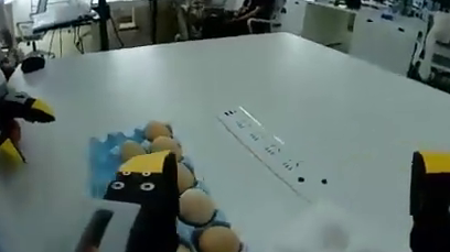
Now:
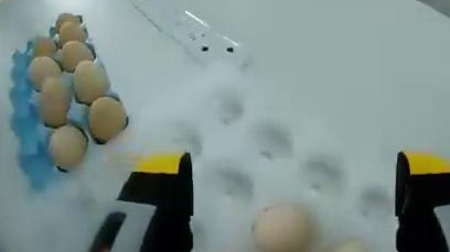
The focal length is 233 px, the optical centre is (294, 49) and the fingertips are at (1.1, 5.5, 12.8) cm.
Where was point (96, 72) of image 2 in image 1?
[204, 198]
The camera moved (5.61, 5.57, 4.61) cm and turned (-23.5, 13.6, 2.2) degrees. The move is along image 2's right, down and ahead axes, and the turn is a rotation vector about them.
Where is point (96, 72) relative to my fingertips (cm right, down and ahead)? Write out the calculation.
Match in image 1: (204, 198)
Lens distortion: too large to triangulate
Estimated depth ≈ 15.8 cm
Right of the camera ≈ -18.4 cm
Down from the camera ≈ 2.1 cm
From the fingertips = (right, down, depth) − fingertips = (-18.4, 2.1, 15.8) − (1.1, 5.5, 12.8) = (-19.5, -3.4, 3.0) cm
Between the fingers? no
